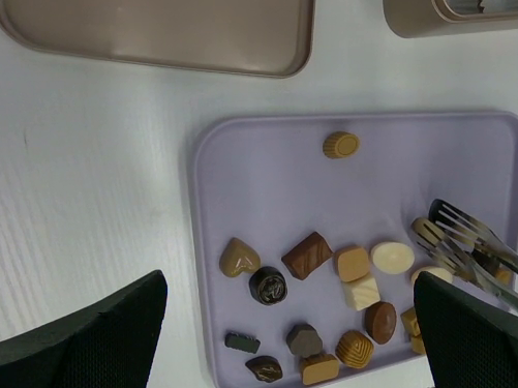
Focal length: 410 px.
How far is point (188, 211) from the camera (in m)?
0.28
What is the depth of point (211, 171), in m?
0.28
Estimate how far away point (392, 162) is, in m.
0.33
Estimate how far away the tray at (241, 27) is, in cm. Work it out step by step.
Real size ≈ 18.4 cm
Edges: (3, 29), (311, 29)
Size in the image = 311 - 3 = 308 px
Distance = focal length · real size / size in the image = 410 · 18.4 / 308 = 24.5 cm
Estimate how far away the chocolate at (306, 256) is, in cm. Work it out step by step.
Real size ≈ 3.5 cm
Edges: (289, 272), (324, 241)
Size in the image = √((324 - 289)² + (272 - 241)²) = 47 px
Distance = focal length · real size / size in the image = 410 · 3.5 / 47 = 30.5 cm
